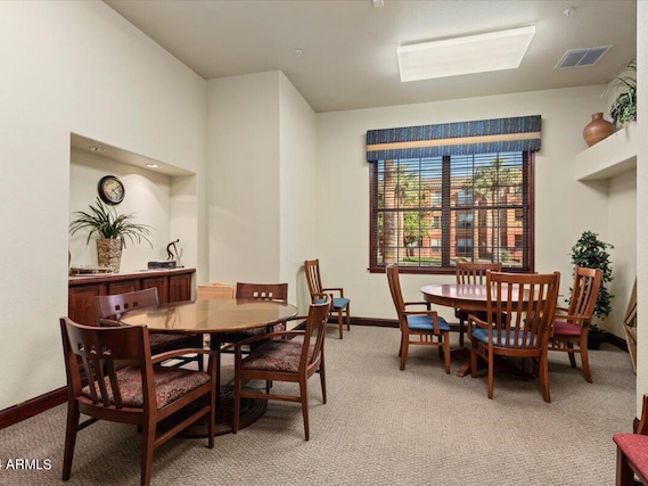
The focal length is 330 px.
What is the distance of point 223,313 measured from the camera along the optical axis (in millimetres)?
2349

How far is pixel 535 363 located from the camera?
3176mm

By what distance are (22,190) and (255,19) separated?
2442 millimetres

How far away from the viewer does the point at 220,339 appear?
247cm

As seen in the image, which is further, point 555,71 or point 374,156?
point 374,156

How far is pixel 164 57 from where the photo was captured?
3723 millimetres

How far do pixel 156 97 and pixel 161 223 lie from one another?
1.48m

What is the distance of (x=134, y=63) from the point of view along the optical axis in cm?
335

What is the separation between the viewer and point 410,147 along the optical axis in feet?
16.1

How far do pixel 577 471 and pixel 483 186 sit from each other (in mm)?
3784

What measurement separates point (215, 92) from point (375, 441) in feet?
14.3

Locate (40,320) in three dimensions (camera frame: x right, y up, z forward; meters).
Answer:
(-2.10, -0.58, 2.51)

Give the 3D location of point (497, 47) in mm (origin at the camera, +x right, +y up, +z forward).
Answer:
(1886, 2127, 3520)

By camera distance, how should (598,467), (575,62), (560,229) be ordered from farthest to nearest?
1. (560,229)
2. (575,62)
3. (598,467)

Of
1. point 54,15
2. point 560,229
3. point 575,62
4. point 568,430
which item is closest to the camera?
point 568,430

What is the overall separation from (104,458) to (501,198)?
16.7 feet

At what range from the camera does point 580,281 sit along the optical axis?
3277 millimetres

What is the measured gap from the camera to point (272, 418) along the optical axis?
2.35 m

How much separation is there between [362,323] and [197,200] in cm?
298

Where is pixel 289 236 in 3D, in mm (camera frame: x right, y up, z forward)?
(-450, 90, 4426)

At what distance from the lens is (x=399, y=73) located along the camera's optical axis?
4.10 metres

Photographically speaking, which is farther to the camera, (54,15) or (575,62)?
(575,62)
